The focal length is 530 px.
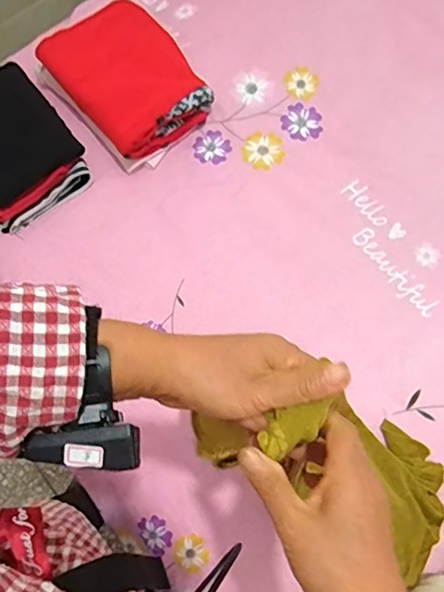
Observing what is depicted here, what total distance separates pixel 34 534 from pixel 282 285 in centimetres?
57.5

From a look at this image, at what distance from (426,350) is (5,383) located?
25.94 inches

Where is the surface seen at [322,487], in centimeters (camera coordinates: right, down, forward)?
(6.2, 11.9, 32.3)

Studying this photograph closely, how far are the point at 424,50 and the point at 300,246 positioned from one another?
0.397m

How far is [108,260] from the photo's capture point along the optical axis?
84.5cm

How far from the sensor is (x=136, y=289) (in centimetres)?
83.4

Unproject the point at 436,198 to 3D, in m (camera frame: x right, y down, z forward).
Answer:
(0.337, -0.149, 0.881)

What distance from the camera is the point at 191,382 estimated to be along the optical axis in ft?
1.056

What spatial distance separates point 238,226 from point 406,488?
455 mm

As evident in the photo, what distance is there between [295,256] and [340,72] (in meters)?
0.329

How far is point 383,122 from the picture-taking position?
0.916 m

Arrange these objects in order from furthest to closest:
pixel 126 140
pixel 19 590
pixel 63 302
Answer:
pixel 126 140 > pixel 63 302 > pixel 19 590

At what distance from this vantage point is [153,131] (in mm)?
836

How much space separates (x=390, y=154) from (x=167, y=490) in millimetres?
632

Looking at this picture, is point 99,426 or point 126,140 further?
point 126,140

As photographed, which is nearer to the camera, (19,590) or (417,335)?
(19,590)

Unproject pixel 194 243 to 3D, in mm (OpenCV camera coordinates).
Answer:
(-45, -80, 853)

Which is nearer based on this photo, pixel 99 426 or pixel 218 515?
pixel 99 426

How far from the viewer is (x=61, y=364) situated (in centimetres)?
29.8

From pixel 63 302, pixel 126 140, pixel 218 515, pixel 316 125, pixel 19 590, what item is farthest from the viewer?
pixel 316 125

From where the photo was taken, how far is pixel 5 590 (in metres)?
0.237

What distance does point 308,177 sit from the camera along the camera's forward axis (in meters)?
0.888

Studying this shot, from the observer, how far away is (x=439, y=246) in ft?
2.802
